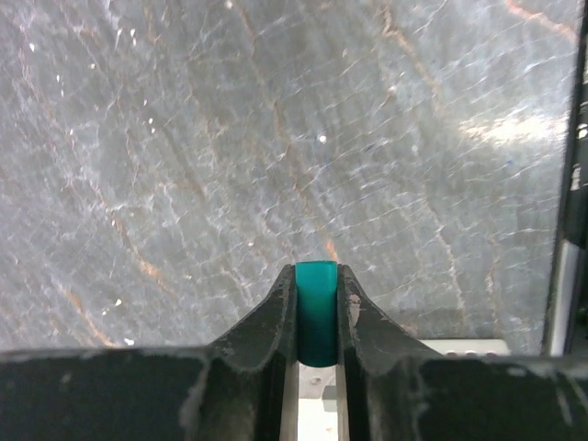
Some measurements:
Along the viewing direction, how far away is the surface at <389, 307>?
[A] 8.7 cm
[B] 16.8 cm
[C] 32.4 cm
[C] 32.4 cm
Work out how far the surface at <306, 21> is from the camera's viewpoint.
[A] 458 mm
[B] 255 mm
[B] 255 mm
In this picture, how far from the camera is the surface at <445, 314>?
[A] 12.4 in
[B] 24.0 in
[A] 12.4 in
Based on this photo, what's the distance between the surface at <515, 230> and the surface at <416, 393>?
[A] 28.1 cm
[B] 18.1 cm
[A] 28.1 cm
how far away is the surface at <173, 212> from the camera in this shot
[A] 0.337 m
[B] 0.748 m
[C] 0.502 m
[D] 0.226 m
[A] 0.337 m
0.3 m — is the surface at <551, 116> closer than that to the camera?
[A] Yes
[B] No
[A] Yes
